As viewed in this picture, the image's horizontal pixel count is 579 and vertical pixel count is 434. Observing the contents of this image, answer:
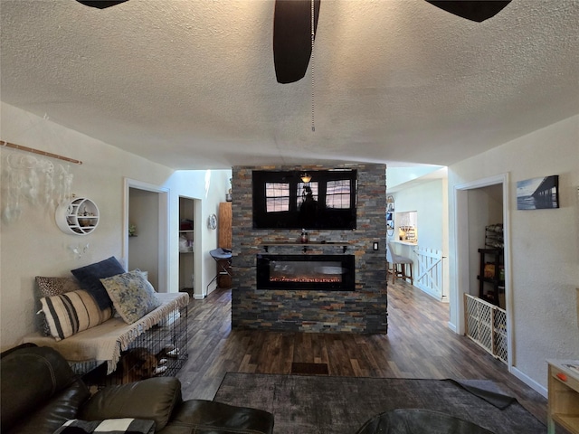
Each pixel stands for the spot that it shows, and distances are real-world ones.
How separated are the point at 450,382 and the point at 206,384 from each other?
7.48 feet

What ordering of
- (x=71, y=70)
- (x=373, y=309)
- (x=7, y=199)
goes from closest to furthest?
(x=71, y=70)
(x=7, y=199)
(x=373, y=309)

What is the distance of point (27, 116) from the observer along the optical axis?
1.75 meters

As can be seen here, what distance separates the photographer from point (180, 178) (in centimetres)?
404

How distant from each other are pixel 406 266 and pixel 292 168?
4.61 meters

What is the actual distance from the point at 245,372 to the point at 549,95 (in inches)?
127

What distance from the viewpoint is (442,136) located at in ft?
7.39

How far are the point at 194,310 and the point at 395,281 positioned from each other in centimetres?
473

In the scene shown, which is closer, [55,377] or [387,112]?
[55,377]

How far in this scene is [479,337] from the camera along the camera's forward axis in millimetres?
2975

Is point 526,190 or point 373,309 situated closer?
point 526,190

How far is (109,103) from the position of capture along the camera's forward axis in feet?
5.36

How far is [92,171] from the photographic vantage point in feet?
7.66

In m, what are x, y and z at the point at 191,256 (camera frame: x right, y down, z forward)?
(-2.12, 0.85, 5.24)

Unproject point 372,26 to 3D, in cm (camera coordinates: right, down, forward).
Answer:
(34, -79, 100)

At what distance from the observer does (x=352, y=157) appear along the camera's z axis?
304 centimetres

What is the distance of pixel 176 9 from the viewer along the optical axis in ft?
3.04

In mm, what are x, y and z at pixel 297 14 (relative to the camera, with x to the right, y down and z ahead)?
(23, -616, 735)

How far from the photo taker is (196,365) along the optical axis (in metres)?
2.53

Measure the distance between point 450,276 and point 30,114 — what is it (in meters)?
4.80

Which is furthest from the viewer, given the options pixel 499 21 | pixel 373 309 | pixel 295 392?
pixel 373 309

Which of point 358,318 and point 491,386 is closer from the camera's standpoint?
point 491,386

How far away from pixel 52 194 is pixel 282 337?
2.83m
